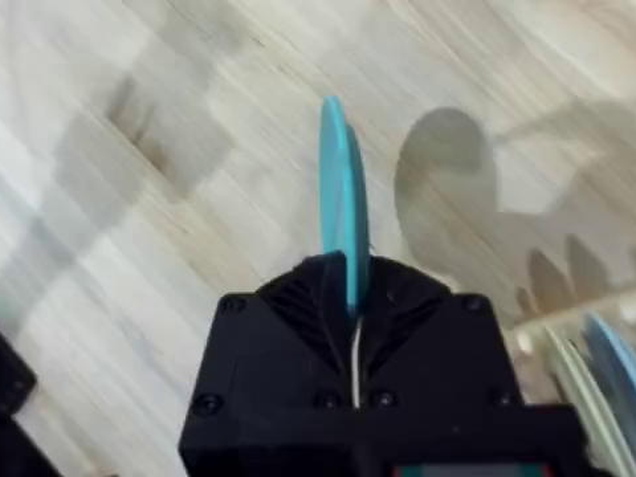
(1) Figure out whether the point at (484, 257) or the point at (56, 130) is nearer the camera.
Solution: the point at (484, 257)
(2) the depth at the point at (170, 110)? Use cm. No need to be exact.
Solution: around 43 centimeters
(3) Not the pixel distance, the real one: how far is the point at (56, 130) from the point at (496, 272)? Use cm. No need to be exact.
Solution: around 42 centimeters
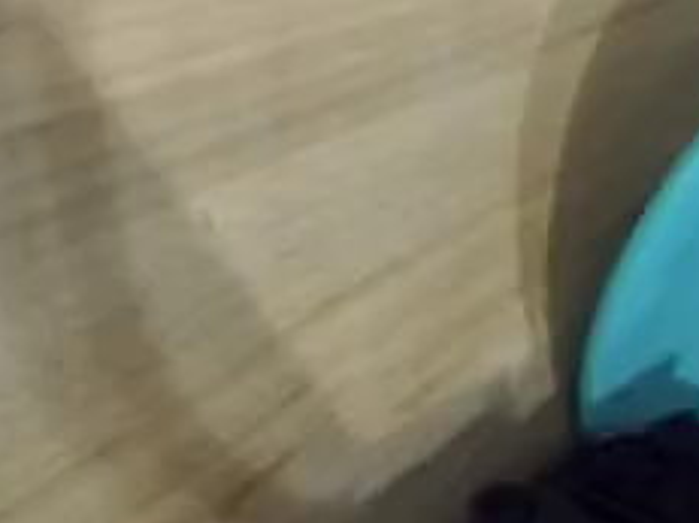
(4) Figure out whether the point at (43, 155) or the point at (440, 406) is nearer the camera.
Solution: the point at (43, 155)
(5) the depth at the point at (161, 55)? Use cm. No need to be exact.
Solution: around 12 centimeters
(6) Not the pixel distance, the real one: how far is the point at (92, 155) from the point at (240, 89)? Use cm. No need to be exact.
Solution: around 2 centimeters
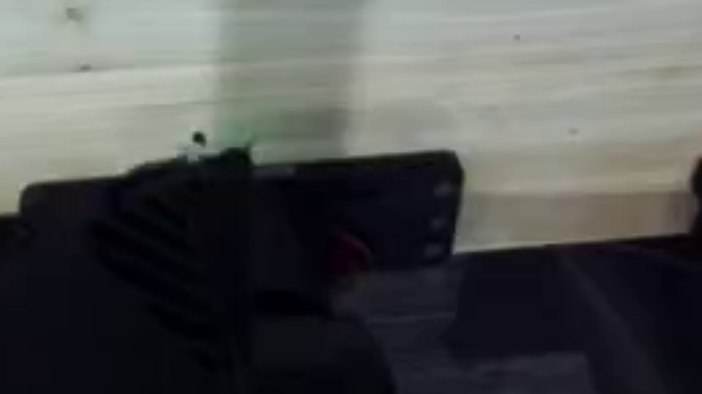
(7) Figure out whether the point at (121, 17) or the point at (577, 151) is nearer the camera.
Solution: the point at (121, 17)
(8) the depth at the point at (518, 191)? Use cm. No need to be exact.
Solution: around 48 centimeters
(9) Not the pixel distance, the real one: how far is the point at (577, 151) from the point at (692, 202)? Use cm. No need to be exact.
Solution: around 8 centimeters
